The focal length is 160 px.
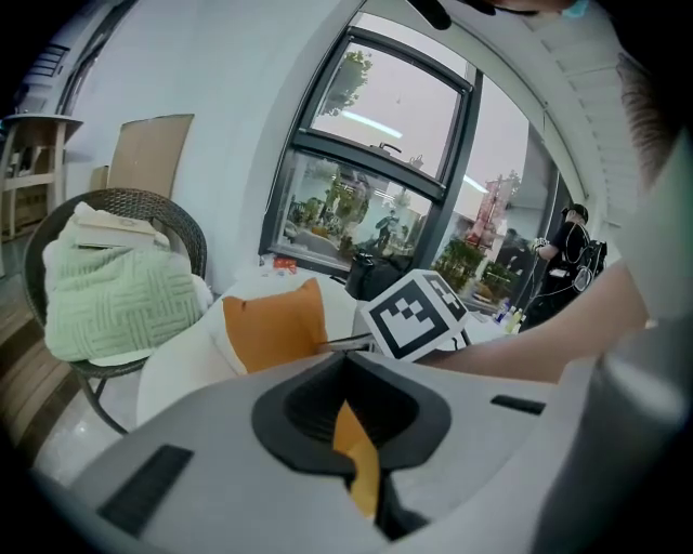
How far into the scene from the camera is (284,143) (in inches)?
24.33

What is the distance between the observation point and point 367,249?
3.259ft

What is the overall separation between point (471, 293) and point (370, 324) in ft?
4.95

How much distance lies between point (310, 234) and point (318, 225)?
72 millimetres

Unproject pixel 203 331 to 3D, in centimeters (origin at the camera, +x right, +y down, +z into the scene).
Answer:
(-29.1, 12.0, 26.3)

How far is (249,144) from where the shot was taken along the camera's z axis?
1.383 ft

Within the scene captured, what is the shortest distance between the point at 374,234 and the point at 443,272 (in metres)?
0.60

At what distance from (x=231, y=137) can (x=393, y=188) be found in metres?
0.82

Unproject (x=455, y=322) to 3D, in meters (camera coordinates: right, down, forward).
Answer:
(0.085, 0.038, 0.108)

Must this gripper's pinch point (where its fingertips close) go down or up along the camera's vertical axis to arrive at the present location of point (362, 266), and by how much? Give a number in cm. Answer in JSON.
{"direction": "up", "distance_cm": 8.2}

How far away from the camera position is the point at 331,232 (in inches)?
37.00

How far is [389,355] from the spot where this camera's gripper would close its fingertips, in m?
0.04

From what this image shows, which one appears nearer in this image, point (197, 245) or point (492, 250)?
point (197, 245)

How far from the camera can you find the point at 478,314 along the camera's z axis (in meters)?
1.13

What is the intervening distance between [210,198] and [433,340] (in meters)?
0.74

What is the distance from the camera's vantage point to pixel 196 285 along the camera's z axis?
32.0cm

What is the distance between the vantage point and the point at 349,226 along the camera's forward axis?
93.3 centimetres

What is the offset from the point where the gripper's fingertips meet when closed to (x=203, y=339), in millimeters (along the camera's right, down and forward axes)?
(-292, 80, 144)

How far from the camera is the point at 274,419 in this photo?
0.04 meters

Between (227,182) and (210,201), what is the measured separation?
0.10 m

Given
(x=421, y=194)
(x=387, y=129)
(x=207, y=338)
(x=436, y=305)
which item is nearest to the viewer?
(x=436, y=305)

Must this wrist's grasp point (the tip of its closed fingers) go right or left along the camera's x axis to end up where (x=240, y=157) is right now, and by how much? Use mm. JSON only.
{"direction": "left", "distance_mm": 363}

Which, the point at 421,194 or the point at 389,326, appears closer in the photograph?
the point at 389,326

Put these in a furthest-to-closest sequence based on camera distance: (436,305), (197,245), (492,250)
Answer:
(492,250), (197,245), (436,305)

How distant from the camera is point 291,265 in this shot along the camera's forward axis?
2.740 feet

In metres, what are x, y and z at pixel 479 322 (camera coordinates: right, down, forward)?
(1.036, 0.383, 1.020)

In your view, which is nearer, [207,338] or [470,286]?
[207,338]
